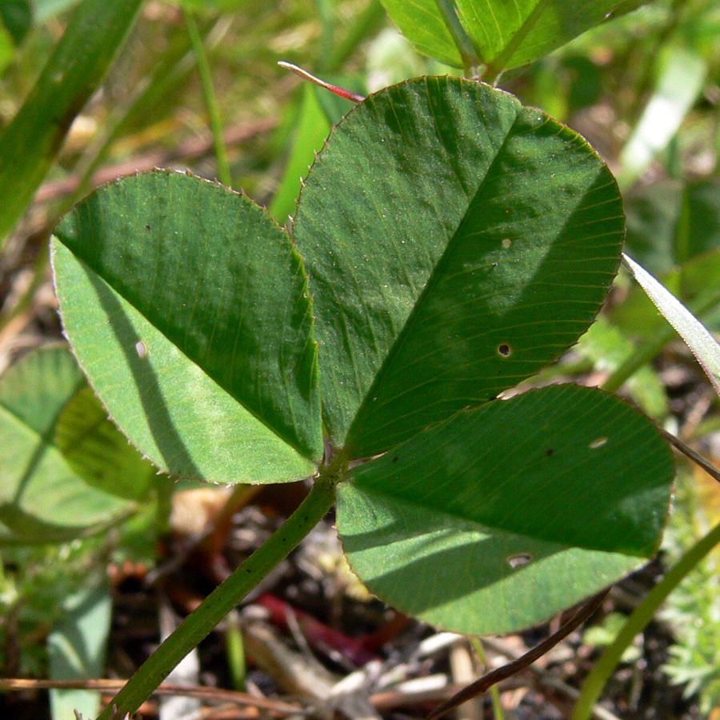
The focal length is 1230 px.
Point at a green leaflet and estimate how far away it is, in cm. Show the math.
Position in the image: (448, 254)
Edges: (349, 452), (522, 106)
Apparent size = sqrt((522 - 349)^2 + (452 - 106)^2) = 387 px
True size: about 1.9 cm
Distance from the camera = focal length * true size / apparent size = 1230 * 1.9 / 387 = 6.0 cm
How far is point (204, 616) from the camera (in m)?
0.057
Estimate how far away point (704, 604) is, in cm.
7.7
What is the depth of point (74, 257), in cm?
6.0
